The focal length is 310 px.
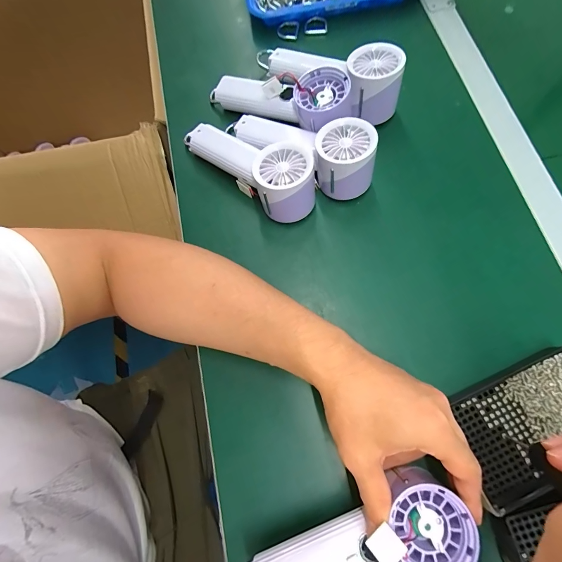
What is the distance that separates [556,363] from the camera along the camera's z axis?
0.280 metres

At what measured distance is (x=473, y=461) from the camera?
0.695 ft

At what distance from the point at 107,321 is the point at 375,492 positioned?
1.074 meters

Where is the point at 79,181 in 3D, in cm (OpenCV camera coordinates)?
(-28.9, -14.2, 43.9)

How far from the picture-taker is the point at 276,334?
0.830ft

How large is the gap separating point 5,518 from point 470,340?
1.350 feet

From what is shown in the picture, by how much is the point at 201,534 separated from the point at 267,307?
382 mm

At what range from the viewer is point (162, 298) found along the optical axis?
0.919 feet

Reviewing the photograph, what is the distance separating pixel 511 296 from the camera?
1.030 ft

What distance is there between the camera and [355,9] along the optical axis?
442mm

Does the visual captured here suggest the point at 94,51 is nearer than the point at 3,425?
No

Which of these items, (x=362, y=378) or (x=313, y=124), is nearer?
(x=362, y=378)

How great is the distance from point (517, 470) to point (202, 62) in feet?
2.031

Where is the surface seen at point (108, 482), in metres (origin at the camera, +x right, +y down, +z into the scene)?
(-0.171, 0.199, 0.303)

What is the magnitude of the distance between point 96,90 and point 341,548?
1231 mm

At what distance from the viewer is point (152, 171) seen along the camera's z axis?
16.82 inches

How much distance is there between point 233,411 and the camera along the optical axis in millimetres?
307

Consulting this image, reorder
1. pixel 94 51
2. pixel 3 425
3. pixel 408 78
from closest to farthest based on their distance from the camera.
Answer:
pixel 3 425, pixel 408 78, pixel 94 51

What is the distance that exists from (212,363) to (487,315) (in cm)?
28.8

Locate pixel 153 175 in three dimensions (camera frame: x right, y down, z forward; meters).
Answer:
(-0.178, -0.148, 0.429)

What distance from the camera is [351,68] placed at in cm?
34.6

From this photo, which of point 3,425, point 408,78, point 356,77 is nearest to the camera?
point 3,425

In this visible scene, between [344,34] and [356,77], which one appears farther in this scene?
[344,34]
